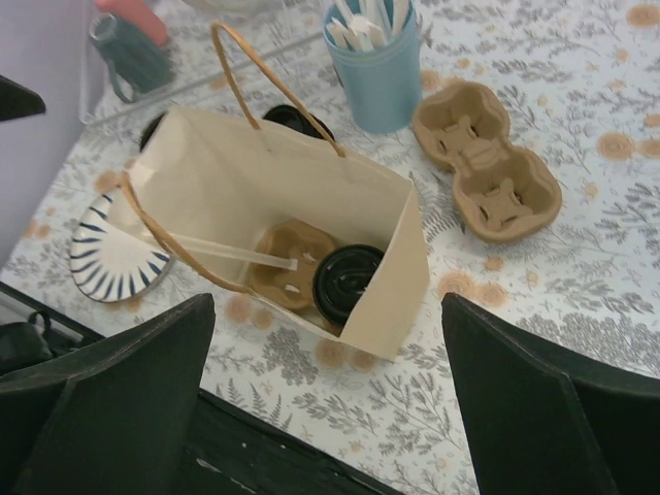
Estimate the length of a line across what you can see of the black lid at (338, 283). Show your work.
Actual span ≈ 8.0 cm
Edges: (321, 314), (360, 245)
Apparent span = sqrt((360 - 321)^2 + (314 - 245)^2) = 79 px
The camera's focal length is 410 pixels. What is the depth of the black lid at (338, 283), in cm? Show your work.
Depth = focal length * actual span / apparent span = 410 * 8.0 / 79 = 41.5 cm
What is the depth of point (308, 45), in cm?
67.8
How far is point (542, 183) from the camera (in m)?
0.45
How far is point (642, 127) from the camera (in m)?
0.49
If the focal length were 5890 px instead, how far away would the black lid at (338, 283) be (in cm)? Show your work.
Depth = focal length * actual span / apparent span = 5890 * 8.0 / 79 = 596.5 cm
